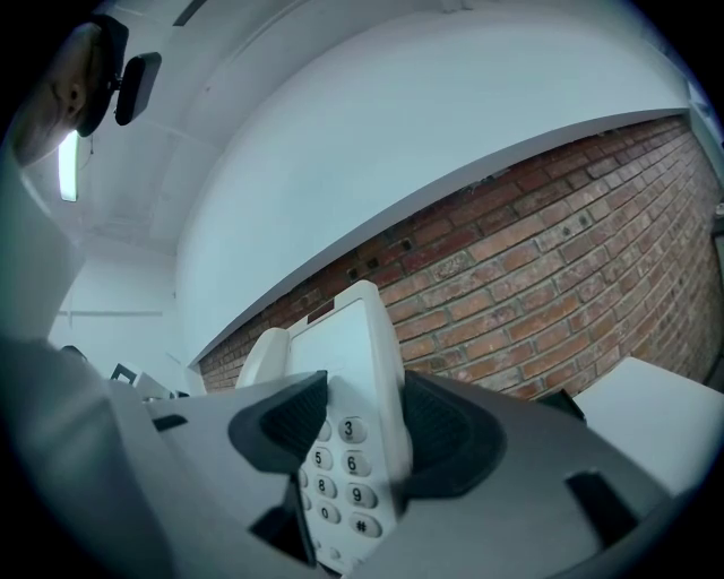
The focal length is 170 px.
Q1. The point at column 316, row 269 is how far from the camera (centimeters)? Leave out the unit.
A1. 56.9

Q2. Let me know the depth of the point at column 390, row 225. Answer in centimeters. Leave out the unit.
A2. 47.2

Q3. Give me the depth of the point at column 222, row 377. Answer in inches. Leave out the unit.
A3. 44.1

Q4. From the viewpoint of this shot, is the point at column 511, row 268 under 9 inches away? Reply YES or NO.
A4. NO

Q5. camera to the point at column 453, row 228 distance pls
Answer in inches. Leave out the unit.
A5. 17.4

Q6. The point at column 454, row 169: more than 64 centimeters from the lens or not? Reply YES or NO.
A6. NO

